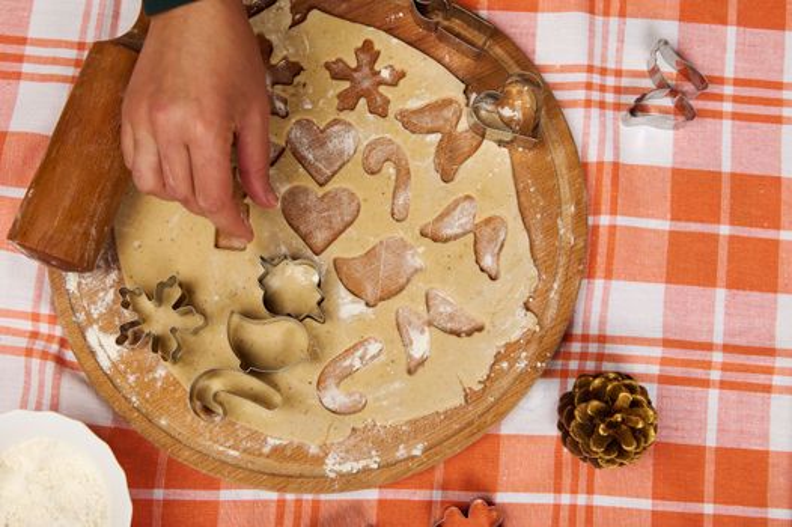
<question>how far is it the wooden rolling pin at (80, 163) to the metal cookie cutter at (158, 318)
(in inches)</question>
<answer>4.7</answer>
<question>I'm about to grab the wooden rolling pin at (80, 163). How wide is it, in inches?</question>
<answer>2.2</answer>
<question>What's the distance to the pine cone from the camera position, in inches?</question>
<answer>31.2</answer>
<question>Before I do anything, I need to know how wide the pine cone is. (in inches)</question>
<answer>2.5</answer>
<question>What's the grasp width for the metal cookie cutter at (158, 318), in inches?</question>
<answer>2.4</answer>
